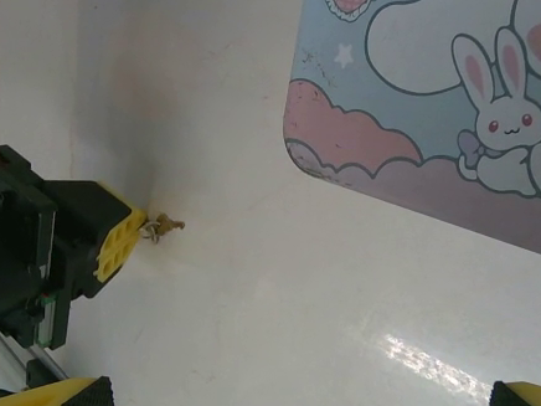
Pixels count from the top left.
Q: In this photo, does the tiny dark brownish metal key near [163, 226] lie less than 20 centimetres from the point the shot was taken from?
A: No
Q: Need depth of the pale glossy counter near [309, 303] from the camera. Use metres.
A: Roughly 0.238 metres
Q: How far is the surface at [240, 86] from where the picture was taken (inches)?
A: Roughly 10.5 inches
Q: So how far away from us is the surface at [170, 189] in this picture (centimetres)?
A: Roughly 31.8 centimetres
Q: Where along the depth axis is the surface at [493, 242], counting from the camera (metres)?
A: Roughly 0.173 metres
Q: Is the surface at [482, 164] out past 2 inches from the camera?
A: Yes
